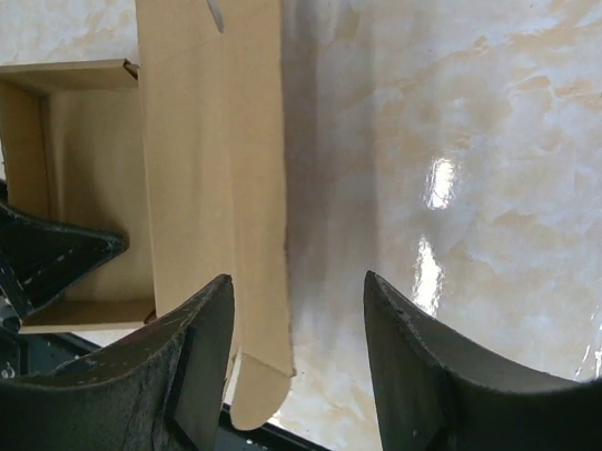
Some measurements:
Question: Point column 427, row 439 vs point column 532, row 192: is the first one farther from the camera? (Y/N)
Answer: N.

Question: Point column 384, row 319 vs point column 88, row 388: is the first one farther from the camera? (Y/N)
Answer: Y.

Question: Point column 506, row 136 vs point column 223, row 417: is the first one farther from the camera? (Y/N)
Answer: N.

